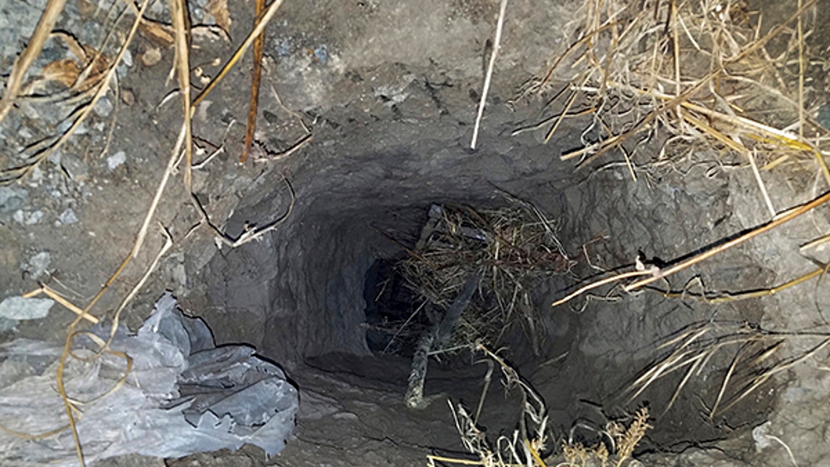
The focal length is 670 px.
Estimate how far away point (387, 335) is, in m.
1.723
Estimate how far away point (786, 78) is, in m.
0.721
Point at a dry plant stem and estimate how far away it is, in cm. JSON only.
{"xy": [145, 221], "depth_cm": 70.6}
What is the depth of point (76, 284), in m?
0.733
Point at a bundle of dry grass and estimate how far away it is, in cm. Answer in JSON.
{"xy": [498, 262], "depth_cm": 143.5}
